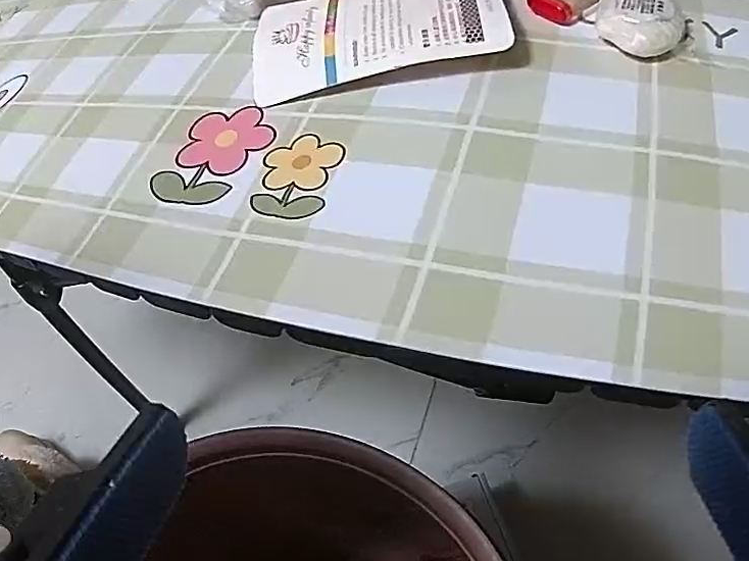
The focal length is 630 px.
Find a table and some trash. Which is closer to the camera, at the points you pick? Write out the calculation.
Table: at (644, 236), depth ≈ 18.9 cm
Trash: at (384, 42), depth ≈ 24.6 cm
Compare the depths: 18.9 < 24.6
Closer: table
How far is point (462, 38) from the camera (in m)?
0.242
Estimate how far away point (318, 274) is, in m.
0.193
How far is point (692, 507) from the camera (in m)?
0.575
